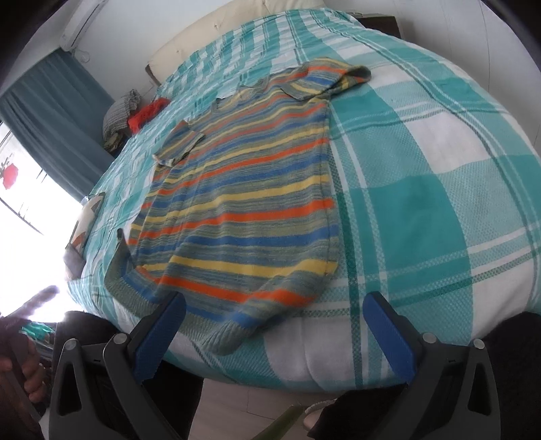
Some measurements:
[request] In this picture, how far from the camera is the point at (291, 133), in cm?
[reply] 22.9 cm.
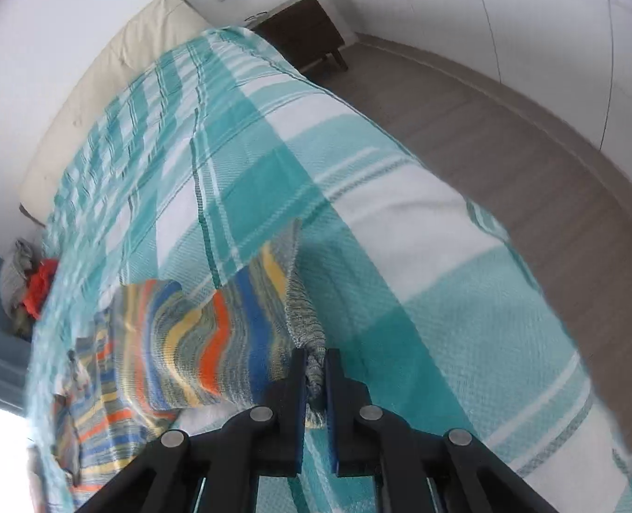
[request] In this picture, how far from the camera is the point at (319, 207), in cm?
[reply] 17.9 cm.
